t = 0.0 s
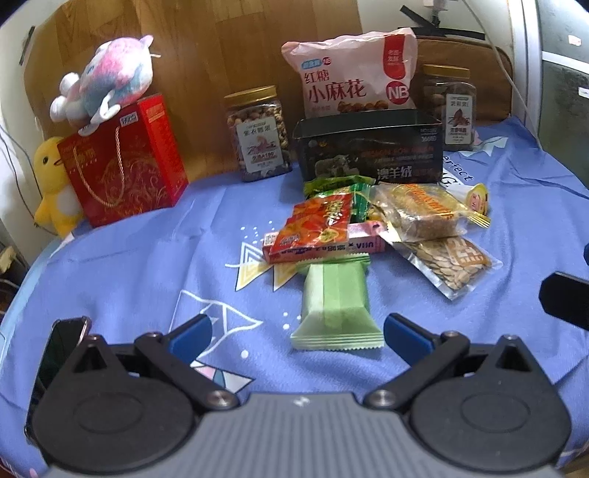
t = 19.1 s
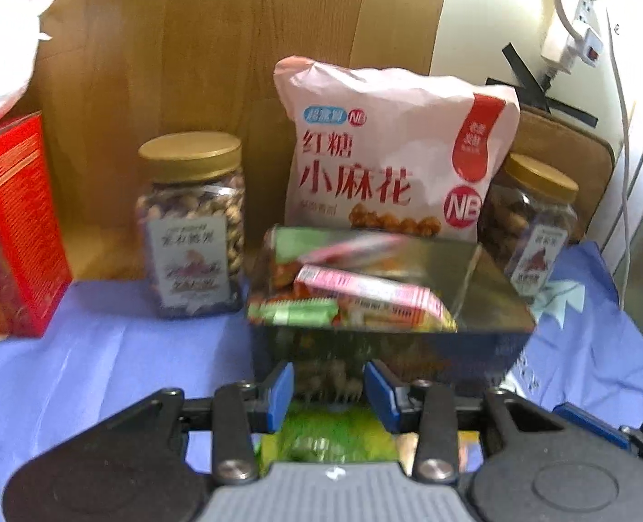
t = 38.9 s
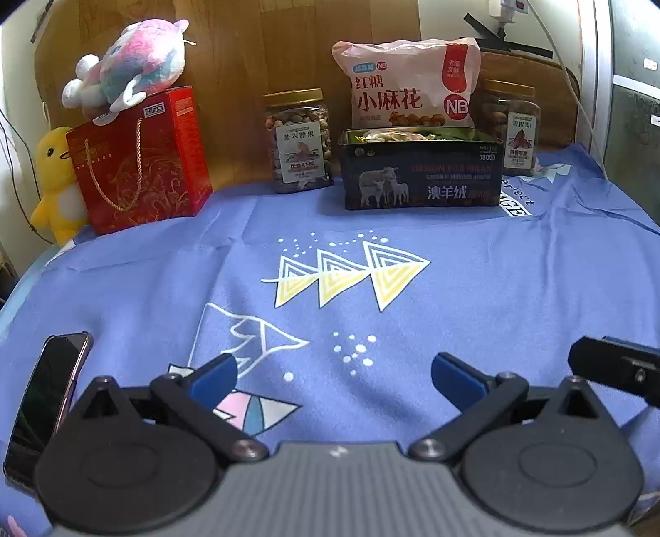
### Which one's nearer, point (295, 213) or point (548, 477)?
point (548, 477)

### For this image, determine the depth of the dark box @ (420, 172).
approximately 13.7 in

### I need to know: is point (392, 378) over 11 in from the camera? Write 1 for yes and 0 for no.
0

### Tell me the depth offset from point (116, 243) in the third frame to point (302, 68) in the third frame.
approximately 3.0 in

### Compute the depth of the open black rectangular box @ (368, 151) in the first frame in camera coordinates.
approximately 13.2 in

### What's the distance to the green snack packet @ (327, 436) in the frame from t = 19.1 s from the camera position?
approximately 7.7 in

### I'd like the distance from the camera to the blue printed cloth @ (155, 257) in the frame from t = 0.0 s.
approximately 12.2 in

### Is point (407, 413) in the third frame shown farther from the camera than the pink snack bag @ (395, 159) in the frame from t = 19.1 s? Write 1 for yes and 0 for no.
0

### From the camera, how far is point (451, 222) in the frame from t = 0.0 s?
approximately 8.9 in

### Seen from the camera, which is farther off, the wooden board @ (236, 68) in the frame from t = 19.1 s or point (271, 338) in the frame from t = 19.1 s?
the wooden board @ (236, 68) in the frame from t = 19.1 s

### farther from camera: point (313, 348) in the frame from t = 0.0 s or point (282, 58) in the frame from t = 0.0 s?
point (282, 58) in the frame from t = 0.0 s

